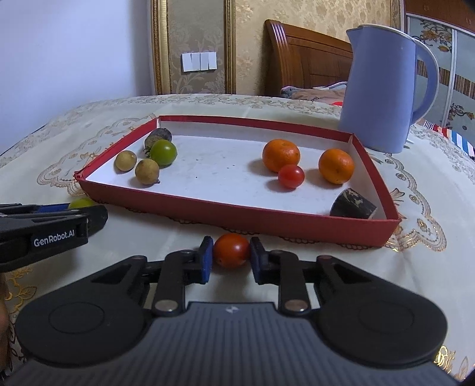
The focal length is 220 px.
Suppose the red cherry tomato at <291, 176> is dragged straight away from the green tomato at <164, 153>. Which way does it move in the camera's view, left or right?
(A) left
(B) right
(B) right
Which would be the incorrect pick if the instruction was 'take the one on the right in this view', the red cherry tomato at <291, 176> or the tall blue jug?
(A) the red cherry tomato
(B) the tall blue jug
(A) the red cherry tomato
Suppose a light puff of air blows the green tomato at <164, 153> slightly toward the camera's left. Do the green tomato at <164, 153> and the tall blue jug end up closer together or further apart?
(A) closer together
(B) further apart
(B) further apart
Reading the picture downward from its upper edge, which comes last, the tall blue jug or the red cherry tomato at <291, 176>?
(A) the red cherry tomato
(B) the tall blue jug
(A) the red cherry tomato
